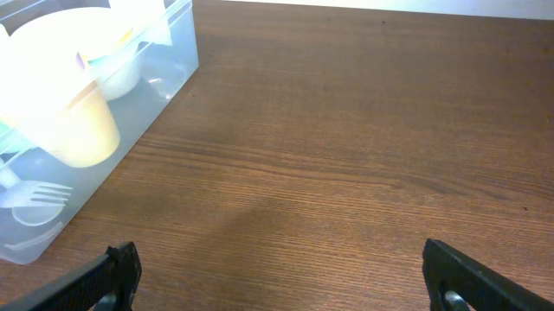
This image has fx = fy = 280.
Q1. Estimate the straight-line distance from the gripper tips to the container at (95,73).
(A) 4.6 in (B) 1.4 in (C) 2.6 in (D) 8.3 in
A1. (D)

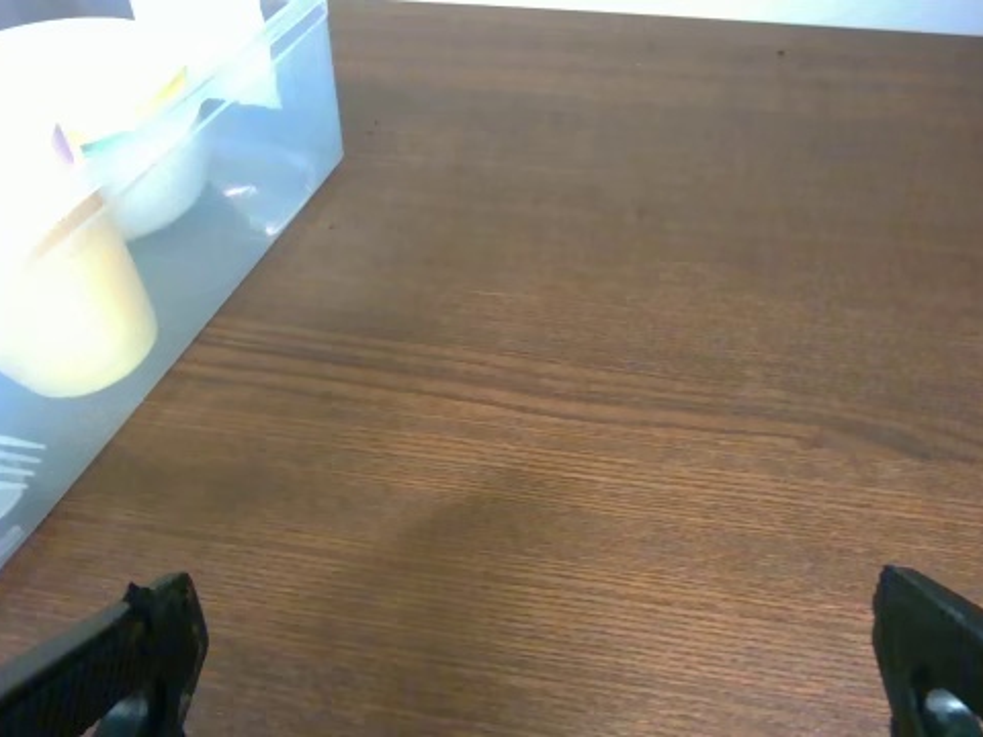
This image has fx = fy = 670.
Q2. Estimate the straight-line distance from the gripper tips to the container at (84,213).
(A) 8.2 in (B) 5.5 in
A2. (A)

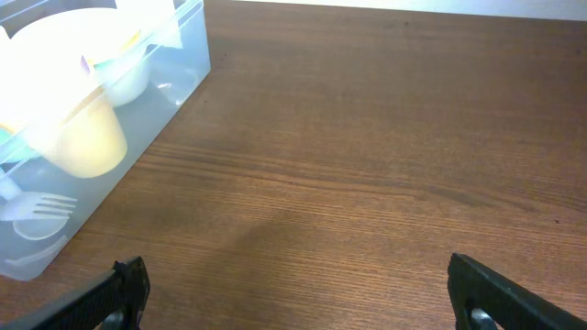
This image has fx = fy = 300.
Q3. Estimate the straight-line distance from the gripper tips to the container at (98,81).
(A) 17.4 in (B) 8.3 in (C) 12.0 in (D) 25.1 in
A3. (B)

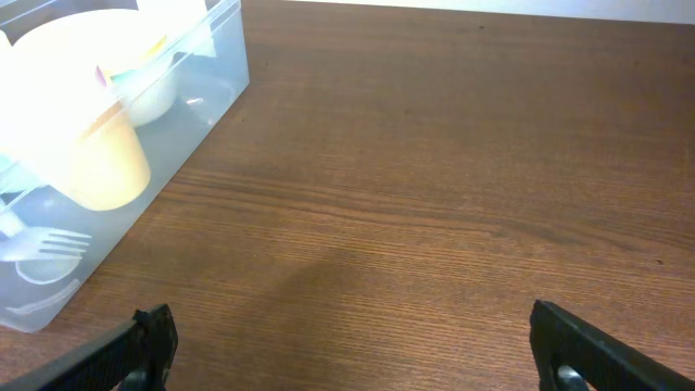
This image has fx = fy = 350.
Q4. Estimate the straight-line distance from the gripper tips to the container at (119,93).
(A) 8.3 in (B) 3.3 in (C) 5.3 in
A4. (A)

